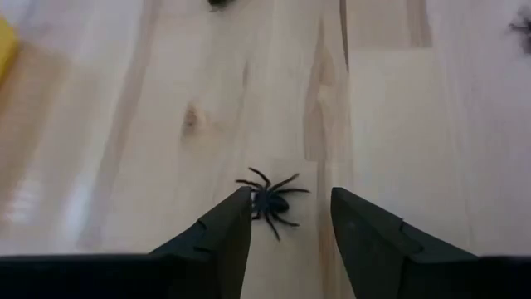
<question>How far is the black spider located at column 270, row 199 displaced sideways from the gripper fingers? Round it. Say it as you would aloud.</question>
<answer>left one centimetre</answer>
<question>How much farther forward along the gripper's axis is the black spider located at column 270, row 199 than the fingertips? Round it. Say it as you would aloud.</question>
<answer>one centimetre</answer>
